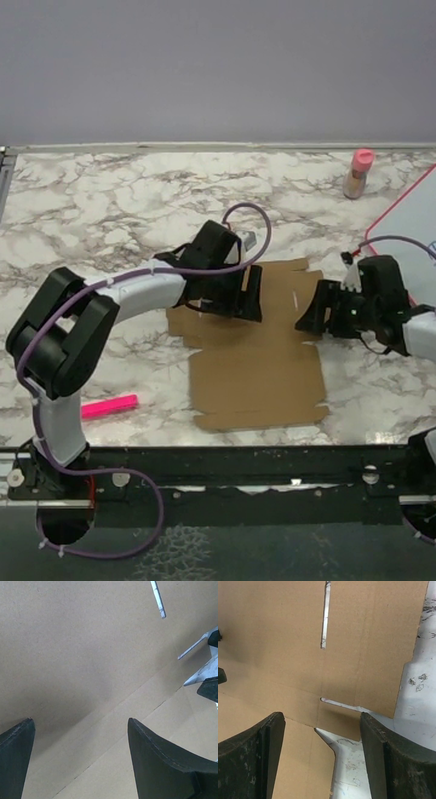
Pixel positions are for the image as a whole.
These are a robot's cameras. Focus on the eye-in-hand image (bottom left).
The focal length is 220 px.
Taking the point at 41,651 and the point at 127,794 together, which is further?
the point at 127,794

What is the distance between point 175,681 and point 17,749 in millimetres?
156

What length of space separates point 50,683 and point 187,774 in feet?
0.360

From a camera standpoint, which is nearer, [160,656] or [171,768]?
[171,768]

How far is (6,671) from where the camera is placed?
0.129 m

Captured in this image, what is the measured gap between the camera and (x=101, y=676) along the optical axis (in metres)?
0.167

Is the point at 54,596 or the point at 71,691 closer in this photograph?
the point at 54,596

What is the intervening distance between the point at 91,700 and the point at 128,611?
0.236ft

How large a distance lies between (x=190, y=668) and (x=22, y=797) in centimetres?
18.9

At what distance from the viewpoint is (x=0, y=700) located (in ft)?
0.435

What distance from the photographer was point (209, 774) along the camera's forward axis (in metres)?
0.050

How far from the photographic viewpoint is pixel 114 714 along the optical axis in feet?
0.607

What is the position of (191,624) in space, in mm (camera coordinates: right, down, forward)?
(73, -58, 200)

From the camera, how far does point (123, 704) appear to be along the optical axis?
0.613ft

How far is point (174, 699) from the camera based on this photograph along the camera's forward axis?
0.219 meters

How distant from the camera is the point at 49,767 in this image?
6.57 inches

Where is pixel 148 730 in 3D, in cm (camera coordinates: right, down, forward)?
(2.1, 2.2, 11.9)
